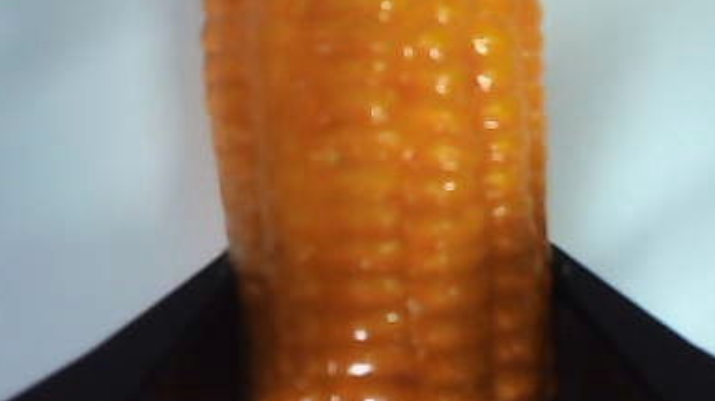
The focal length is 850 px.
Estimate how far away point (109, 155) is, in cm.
15.7
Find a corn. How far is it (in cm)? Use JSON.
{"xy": [379, 213], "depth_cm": 10.1}
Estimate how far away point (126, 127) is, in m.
0.158
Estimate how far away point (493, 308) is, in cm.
10.5
